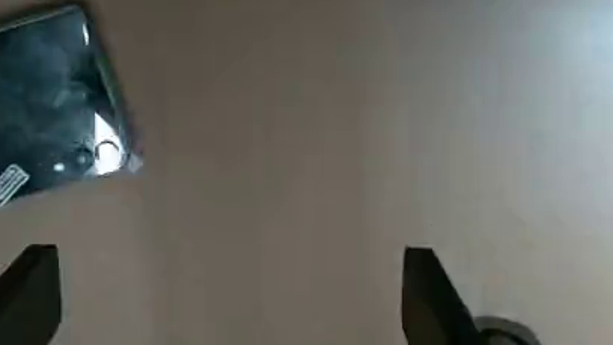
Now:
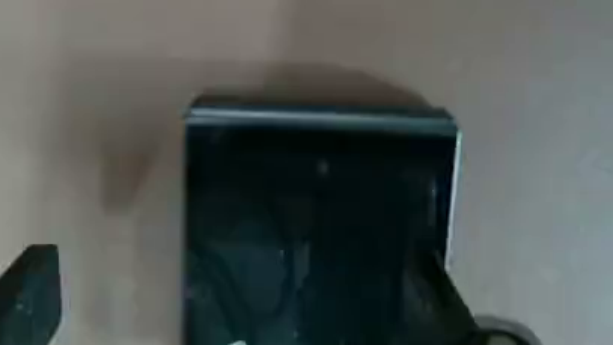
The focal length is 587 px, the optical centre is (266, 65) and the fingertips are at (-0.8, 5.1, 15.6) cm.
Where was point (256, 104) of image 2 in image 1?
out of view
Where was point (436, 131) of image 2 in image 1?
[68, 13]
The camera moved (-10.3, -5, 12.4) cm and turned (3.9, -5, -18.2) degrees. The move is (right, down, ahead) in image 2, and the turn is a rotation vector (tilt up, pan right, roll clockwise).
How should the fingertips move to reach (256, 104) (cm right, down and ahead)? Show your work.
In image 1: out of view, so can't triangulate
Estimated depth ≈ 15.4 cm
Right of the camera = (x − centre x) × depth ÷ focal length = (256 − 266) × 15.4 ÷ 587 = -0.3 cm
Down from the camera = (y − centre y) × depth ÷ focal length = (104 − 65) × 15.4 ÷ 587 = 1.0 cm
From the fingertips = (right, down, depth) − fingertips = (-0.3, 1.0, 15.4) − (-0.8, 5.1, 15.6) = (0.5, -4.1, -0.2) cm
If I closed now, would that point be between the fingertips? no
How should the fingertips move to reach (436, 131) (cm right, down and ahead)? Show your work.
In image 1: (68, 13)
Lens distortion: small
With the camera's turn undone = (68, 13) rotated by (-3.9, 5, 18.2) degrees = (143, 4)
Disparity in x = 143 − 436 = -293 px
Pixels from centre = 143 − 266 = -123 px
Depth = (focal length × move right − pixels from centre × move ahead) ÷ disparity = (587 × (-10.3) − (-123) × 12.4) ÷ (-293) = (-6046.1 − (-1525.2)) ÷ (-293) = -4520.9 ÷ (-293) = 15.4 cm
Right of the camera = (x − centre x) × depth ÷ focal length = (436 − 266) × 15.4 ÷ 587 = 4.5 cm
Down from the camera = (y − centre y) × depth ÷ focal length = (131 − 65) × 15.4 ÷ 587 = 1.7 cm
From the fingertips = (right, down, depth) − fingertips = (4.5, 1.7, 15.4) − (-0.8, 5.1, 15.6) = (5.3, -3.4, -0.2) cm
If I closed now, would that point be between the fingertips? no
